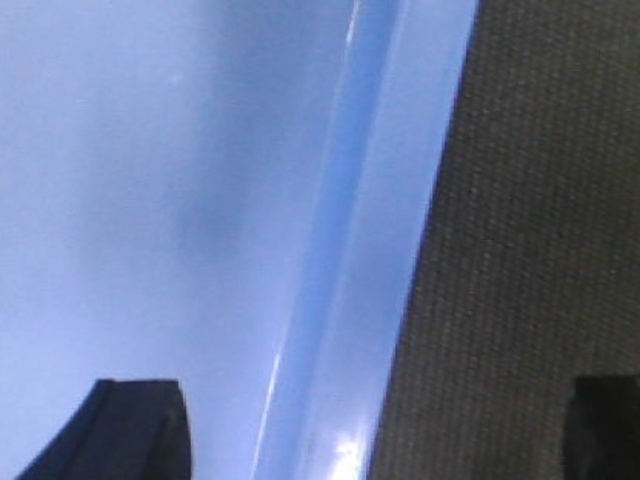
From the lens, the spot at pixel <48, 60> is about 19.0 centimetres away.
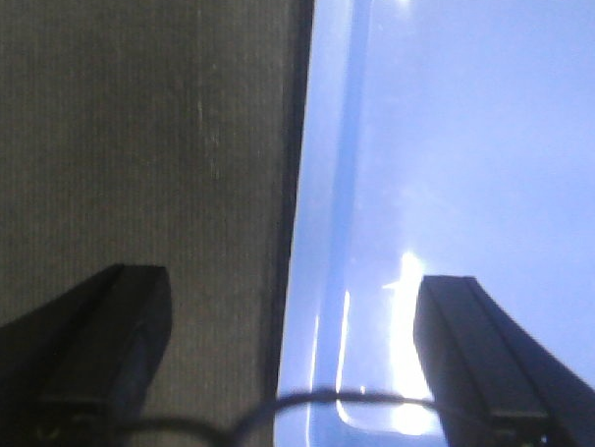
From the lens, the spot at pixel <353, 285> is about 21.4 centimetres away.
